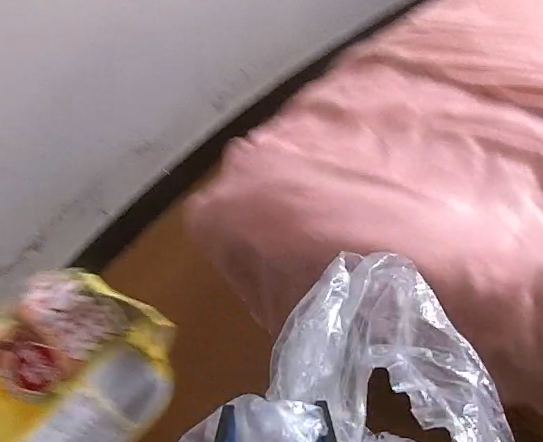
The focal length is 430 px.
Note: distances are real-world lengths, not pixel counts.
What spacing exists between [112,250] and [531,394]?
102.9 cm

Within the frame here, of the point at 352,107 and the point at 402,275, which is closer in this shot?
the point at 402,275

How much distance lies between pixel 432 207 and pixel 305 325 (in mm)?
295

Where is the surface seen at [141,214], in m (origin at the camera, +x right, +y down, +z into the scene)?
(-0.354, -0.026, 1.139)

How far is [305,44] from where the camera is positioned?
1.39 m

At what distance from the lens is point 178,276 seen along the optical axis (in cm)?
100.7

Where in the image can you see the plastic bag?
[383, 388]

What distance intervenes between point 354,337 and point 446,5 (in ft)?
2.97

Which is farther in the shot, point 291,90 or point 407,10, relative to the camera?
point 407,10

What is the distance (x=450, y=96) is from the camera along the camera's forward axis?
0.54 meters

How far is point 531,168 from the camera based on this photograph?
425 mm

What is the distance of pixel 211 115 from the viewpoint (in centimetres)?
121.3

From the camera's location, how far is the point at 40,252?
0.94 meters

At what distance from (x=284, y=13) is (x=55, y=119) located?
78.8 cm

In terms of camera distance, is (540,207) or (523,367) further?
(540,207)

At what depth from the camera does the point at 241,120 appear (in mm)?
1302

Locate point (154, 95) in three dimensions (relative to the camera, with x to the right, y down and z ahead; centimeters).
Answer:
(-29.7, -33.7, 105.3)

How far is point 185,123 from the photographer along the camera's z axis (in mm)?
1159
